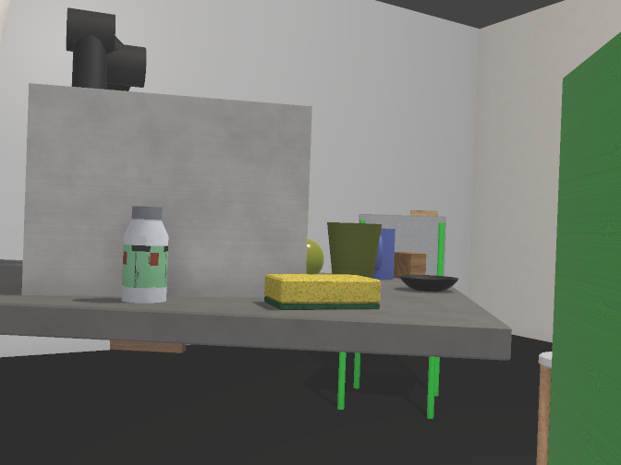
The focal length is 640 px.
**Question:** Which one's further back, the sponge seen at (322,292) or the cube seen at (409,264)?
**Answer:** The cube.

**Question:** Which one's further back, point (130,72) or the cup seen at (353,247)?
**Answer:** Point (130,72).

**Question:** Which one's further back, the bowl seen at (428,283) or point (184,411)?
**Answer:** Point (184,411).

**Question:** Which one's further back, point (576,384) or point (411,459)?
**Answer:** Point (411,459).

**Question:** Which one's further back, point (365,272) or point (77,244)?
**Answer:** Point (365,272).

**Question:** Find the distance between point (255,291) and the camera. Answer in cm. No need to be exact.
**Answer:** About 72 centimeters.

